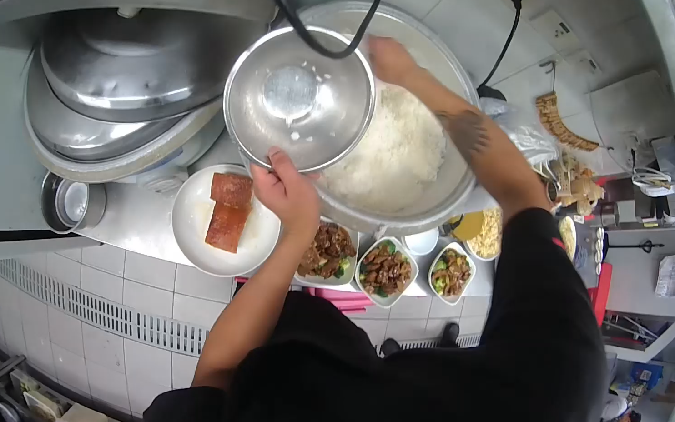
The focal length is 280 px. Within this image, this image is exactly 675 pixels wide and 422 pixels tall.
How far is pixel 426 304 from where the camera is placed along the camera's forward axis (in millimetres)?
1619

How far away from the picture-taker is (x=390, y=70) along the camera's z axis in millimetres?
420

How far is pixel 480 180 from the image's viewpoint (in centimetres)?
34.3

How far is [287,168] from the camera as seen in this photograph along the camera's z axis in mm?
320

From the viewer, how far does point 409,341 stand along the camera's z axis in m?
1.62

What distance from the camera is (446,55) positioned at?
494 mm

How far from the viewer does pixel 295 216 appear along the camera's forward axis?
0.33 metres

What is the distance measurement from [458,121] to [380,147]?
0.23m

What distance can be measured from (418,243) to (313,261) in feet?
0.88

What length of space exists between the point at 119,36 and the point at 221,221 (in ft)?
1.27

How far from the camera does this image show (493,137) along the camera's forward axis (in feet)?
1.02

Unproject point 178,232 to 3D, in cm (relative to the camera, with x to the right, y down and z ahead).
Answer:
(-32.2, 4.8, 50.7)

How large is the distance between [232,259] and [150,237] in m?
0.21

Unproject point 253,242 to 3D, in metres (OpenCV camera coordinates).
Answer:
(-0.184, 0.071, 0.602)

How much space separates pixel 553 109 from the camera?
2.081 feet

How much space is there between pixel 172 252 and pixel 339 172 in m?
0.44

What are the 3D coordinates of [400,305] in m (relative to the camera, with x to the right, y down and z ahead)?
(0.374, 0.564, 1.580)
